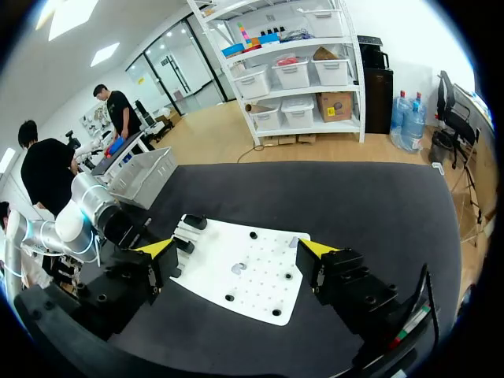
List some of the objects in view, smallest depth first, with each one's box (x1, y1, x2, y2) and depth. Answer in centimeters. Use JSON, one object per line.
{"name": "white perforated board", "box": [172, 219, 310, 326], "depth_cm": 24.9}
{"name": "white storage bin", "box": [108, 147, 177, 209], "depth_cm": 66.1}
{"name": "white storage bin", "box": [312, 59, 350, 86], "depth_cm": 93.8}
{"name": "white storage bin", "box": [272, 57, 309, 89], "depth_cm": 109.5}
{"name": "white storage bin", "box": [234, 65, 270, 99], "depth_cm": 123.1}
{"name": "brown cardboard box", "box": [317, 92, 353, 123], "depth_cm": 127.0}
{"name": "white metal shelf", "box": [242, 78, 360, 102], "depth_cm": 127.4}
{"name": "white metal shelf", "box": [256, 109, 360, 137], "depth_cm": 127.8}
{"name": "white storage bin", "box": [281, 95, 314, 129], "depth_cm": 136.2}
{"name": "brown cardboard box", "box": [298, 134, 317, 143], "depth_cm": 154.6}
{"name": "white storage bin", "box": [252, 100, 282, 131], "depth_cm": 156.6}
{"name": "brown cardboard box", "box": [279, 135, 296, 145], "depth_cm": 164.5}
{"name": "brown cardboard box", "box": [261, 136, 279, 146], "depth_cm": 175.1}

